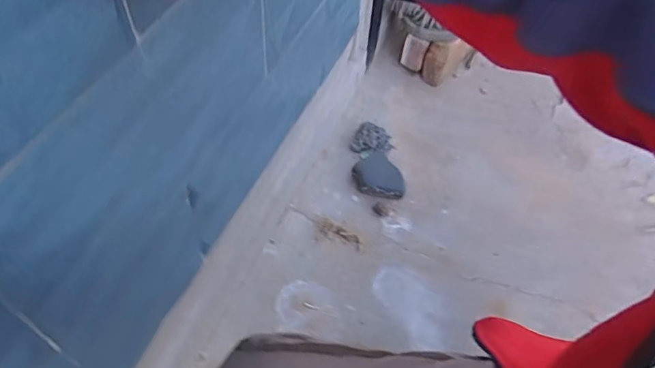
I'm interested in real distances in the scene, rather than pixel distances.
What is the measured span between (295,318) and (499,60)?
61.3 centimetres

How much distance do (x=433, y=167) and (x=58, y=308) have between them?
778 millimetres

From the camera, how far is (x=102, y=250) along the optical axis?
1.536 feet

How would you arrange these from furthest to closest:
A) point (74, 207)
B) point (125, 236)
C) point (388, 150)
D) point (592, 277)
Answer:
point (388, 150) → point (592, 277) → point (125, 236) → point (74, 207)

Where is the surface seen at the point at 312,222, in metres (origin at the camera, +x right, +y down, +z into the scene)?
(-0.028, 0.070, 0.936)

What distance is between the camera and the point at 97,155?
403 mm

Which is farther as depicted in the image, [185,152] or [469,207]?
[469,207]

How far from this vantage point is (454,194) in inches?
39.78

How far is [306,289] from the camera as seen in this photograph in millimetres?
869

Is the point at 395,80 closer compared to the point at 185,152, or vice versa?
the point at 185,152

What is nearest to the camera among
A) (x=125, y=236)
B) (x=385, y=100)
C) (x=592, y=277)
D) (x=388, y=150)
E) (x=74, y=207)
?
(x=74, y=207)

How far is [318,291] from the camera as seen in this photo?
34.21 inches

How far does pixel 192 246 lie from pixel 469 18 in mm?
487

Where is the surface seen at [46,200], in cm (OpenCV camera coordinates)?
(-20.1, 1.1, 36.7)

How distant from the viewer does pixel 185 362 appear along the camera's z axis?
0.764 meters

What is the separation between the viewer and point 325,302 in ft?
2.818

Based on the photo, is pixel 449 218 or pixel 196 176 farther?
pixel 449 218

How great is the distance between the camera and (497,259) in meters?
0.927

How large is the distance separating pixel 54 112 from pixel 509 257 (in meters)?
0.796

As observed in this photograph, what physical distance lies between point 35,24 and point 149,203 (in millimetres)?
245

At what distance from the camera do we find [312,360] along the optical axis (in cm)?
42.7

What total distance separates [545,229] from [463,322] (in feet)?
0.850

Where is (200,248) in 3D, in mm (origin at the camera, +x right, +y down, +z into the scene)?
(-172, 88, 699)
